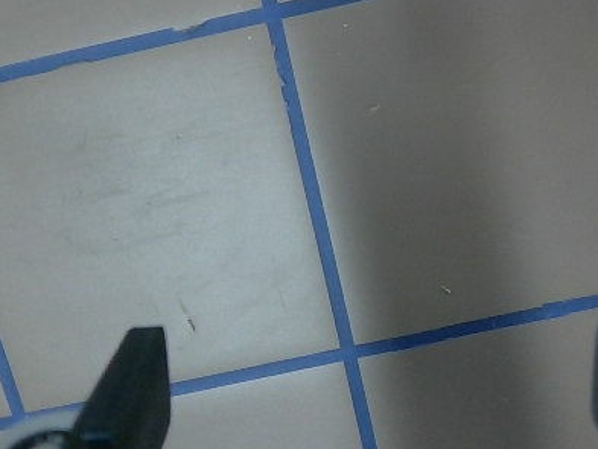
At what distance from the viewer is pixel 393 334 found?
498 mm

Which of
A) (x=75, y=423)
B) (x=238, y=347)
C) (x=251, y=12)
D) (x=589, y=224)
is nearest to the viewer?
(x=75, y=423)

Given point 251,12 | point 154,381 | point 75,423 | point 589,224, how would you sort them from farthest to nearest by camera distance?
point 589,224, point 251,12, point 154,381, point 75,423

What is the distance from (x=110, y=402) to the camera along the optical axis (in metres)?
0.116

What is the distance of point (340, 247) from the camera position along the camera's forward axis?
1.581 ft

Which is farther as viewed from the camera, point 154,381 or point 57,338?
point 57,338

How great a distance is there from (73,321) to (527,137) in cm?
33.1

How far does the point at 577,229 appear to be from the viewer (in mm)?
471

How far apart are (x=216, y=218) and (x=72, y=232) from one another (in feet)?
0.321

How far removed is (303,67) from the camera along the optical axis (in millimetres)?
449

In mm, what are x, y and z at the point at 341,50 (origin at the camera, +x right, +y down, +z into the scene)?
(27, -110, 445)

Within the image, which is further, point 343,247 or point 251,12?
point 343,247

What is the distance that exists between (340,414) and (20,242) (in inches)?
9.86

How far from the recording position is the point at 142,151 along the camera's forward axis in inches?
18.45

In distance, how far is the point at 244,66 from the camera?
450 millimetres

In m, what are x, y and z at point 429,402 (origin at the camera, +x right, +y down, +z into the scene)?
(0.093, 0.126, 0.512)

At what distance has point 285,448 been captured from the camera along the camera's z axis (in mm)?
526

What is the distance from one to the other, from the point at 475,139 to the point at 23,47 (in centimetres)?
29.6

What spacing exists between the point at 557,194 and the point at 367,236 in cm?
12.9

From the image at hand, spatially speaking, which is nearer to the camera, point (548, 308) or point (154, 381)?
point (154, 381)

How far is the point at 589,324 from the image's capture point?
0.490m

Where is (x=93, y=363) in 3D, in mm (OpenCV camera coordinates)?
(-143, 96, 513)

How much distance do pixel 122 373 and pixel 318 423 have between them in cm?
41.4
